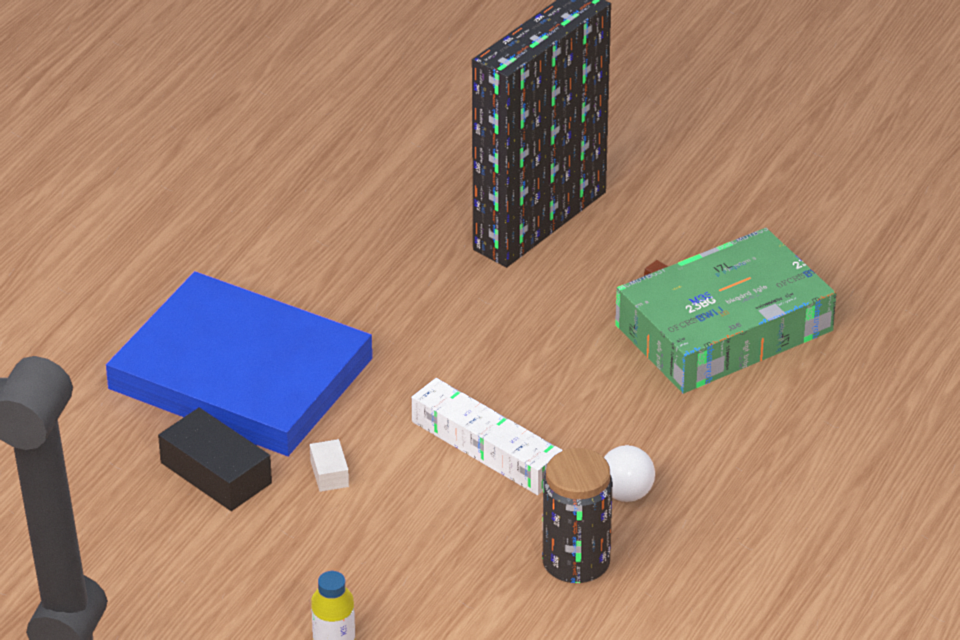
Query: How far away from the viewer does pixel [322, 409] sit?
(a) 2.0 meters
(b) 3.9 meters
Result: b
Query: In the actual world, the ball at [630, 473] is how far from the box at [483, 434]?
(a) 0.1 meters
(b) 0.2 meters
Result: b
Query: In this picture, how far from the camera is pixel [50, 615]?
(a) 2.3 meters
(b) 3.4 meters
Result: b
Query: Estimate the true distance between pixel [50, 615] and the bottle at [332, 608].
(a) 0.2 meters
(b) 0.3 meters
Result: b
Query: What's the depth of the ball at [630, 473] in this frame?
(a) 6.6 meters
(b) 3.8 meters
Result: b
